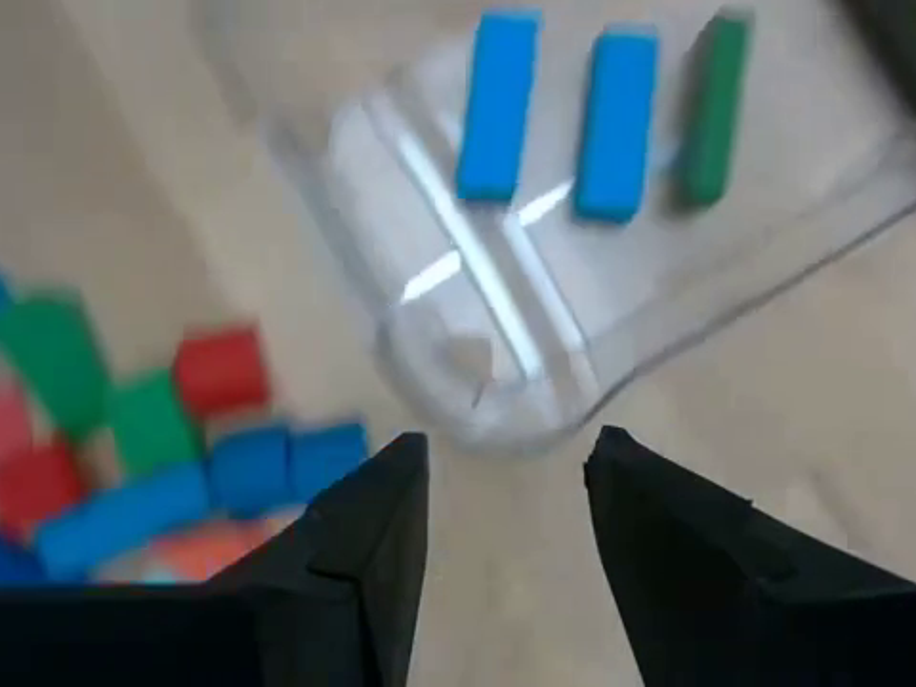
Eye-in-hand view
[request] Please work out how wide the long green block at pixel column 44, row 336 is. Report lengths in mm.
[reply] 34 mm
[request] Give me a length estimate for the long green block at pixel column 44, row 336. Report lengths in mm.
[reply] 56 mm
[request] Along the viewing direction, how far away is the blue block at pixel column 508, row 31 (mm)?
[reply] 245 mm
[request] What's the distance from my viewpoint to the long green block at pixel column 44, row 336 (mm)?
[reply] 251 mm
